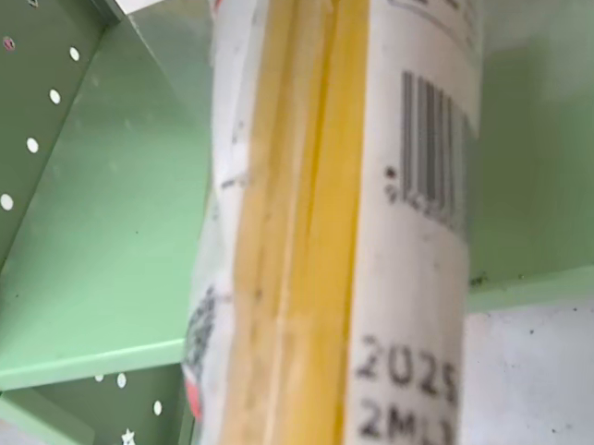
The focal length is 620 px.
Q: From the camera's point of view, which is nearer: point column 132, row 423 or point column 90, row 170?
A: point column 90, row 170
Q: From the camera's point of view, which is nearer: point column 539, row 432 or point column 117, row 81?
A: point column 539, row 432
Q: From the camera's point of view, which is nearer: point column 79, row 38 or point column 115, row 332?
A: point column 115, row 332
